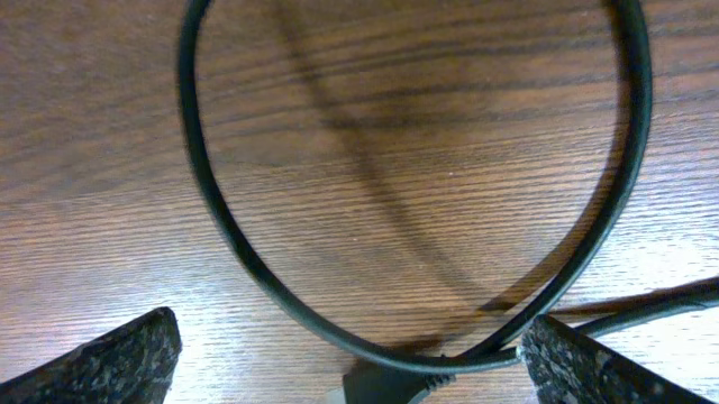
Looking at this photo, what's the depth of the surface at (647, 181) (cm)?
about 12.3 cm
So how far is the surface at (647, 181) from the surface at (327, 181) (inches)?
about 4.4 in
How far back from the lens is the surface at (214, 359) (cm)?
about 15.8 cm
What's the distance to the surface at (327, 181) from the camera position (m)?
about 0.136 m
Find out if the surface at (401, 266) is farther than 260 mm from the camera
no
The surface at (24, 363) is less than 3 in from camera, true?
no
